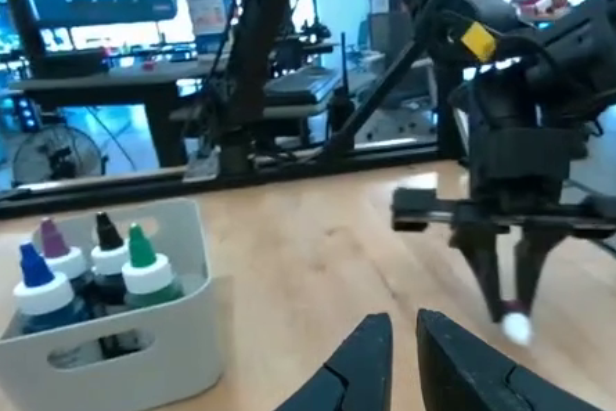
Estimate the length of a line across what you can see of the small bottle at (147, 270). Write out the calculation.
True span: about 4.9 cm
Opposite edges: (136, 225), (156, 304)
Span in pixels = sqrt((156 - 136)^2 + (304 - 225)^2) = 81 px
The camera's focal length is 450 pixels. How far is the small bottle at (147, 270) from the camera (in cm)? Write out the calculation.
Distance = focal length * true span / span in pixels = 450 * 4.9 / 81 = 27.2 cm
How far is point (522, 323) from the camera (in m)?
0.321
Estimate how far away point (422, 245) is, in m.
0.495
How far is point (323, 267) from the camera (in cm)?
46.5
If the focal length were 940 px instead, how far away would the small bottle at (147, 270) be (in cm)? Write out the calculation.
Distance = focal length * true span / span in pixels = 940 * 4.9 / 81 = 56.9 cm
